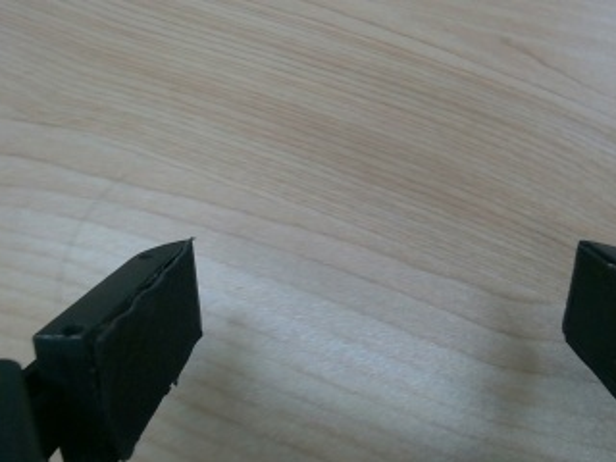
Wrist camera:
**Quick one: depth of the spot at pixel column 276, row 110?**
0.142 m

**Which object, the spot at pixel column 145, row 51 or the spot at pixel column 231, row 256, has more distance to the camera?**
The spot at pixel column 145, row 51

**Has the spot at pixel column 457, row 49 got more than 0.4 m of space between it and the camera? (Y/N)**
N

